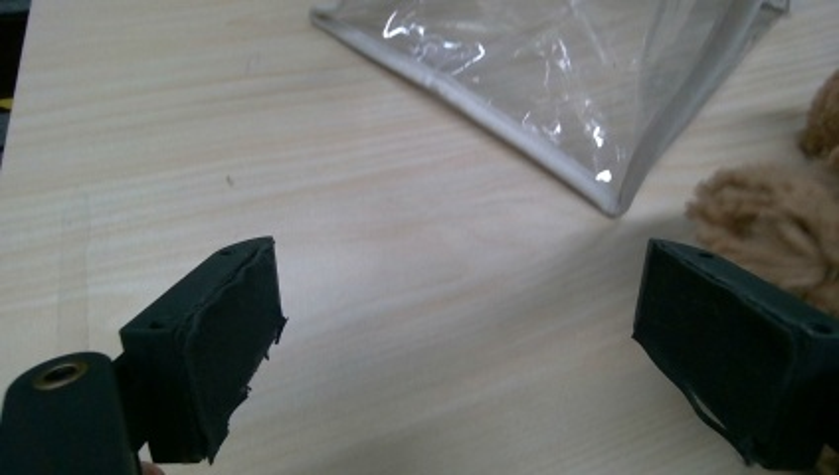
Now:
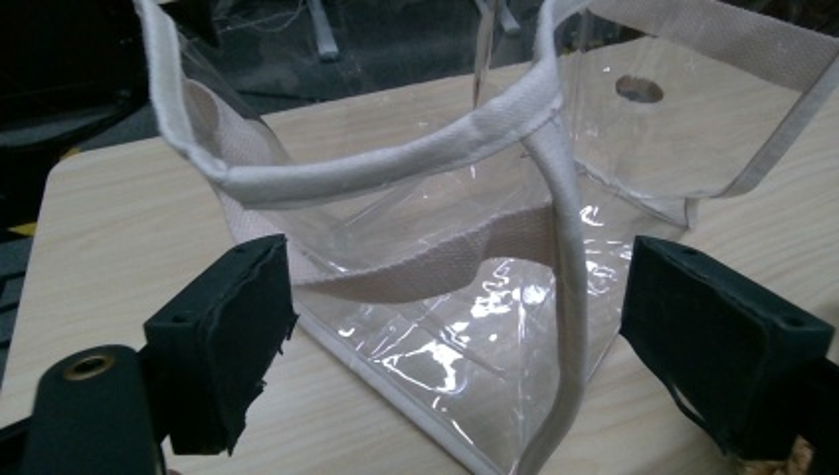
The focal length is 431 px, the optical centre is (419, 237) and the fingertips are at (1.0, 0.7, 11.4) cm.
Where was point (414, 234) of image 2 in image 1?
out of view
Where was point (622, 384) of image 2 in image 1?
[724, 131]
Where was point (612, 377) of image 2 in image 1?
[712, 123]
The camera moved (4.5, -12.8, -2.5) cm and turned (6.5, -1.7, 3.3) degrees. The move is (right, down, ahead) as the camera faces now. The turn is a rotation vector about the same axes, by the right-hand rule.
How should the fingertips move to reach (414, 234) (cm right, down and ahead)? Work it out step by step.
Match in image 1: out of view, so can't triangulate
Estimated depth ≈ 32.0 cm
Right of the camera = (x - centre x) * depth / focal length = (414 - 419) * 32.0 / 431 = -0.4 cm
Down from the camera = (y - centre y) * depth / focal length = (234 - 237) * 32.0 / 431 = -0.2 cm
Offset = (right, down, depth) - fingertips = (-0.4, -0.2, 32.0) - (1.0, 0.7, 11.4) = (-1.4, -0.9, 20.6) cm
If I closed now, would that point be between the fingertips? no
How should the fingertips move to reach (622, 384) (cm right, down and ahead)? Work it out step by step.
Match in image 1: (724, 131)
Lens distortion: small
Without the rotation = (724, 131) rotated by (-6.5, 1.7, -3.3) degrees = (731, 162)
Shift in y = 162 - 384 = -222 px
Pixels from centre = 162 - 237 = -75 px
Depth = (focal length * move down - pixels from centre * move ahead) / shift = (431 * (-12.8) - (-75) * (-2.5)) / (-222) = (-5516.8 - 187.5) / (-222) = -5704.3 / (-222) = 25.7 cm
Right of the camera ≈ 12.2 cm
Down from the camera ≈ 8.9 cm
Offset = (right, down, depth) - fingertips = (12.2, 8.9, 25.7) - (1.0, 0.7, 11.4) = (11.2, 8.2, 14.3) cm
If I closed now, would that point be between the fingertips? no
